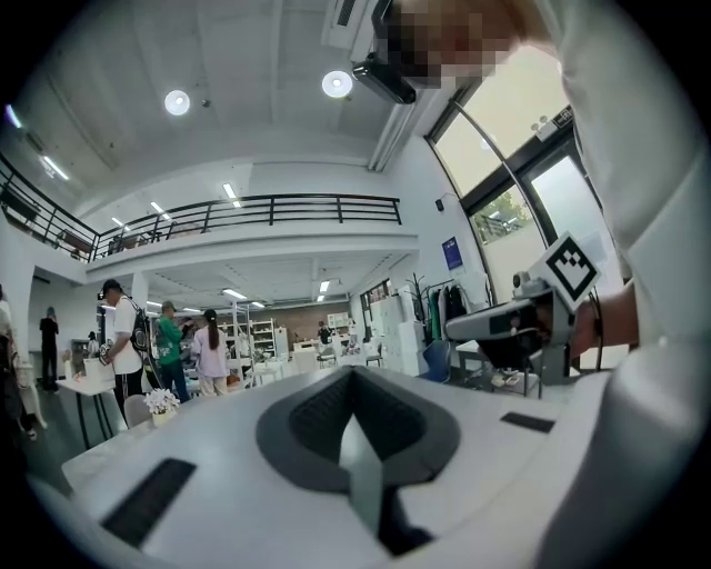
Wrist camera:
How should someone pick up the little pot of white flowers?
Gently, by the pot, keeping it upright
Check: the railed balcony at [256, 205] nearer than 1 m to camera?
no
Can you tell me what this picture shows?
A fisheye view over a gripper shows a bright, high-ceilinged workspace with several people standing at tables, a railed upper level, and someone close by on the right beside a device with a black-and-white square marker.
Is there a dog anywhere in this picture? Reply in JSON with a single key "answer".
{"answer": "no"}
